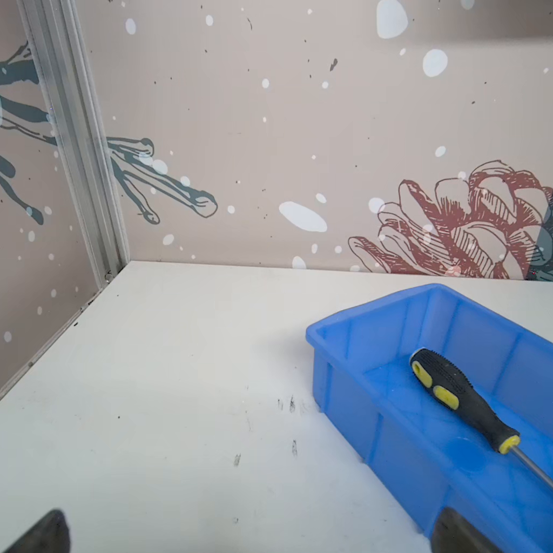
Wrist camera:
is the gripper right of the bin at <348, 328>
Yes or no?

no

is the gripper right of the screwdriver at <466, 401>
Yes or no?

no

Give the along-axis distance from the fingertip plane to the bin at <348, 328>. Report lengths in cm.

17.2 centimetres

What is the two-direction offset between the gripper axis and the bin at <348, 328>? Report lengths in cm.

right: 7.4 centimetres, down: 3.9 centimetres

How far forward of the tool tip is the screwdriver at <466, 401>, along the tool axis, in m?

0.133 metres

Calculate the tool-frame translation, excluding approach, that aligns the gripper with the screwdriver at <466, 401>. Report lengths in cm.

right: 14.8 centimetres, down: 7.0 centimetres

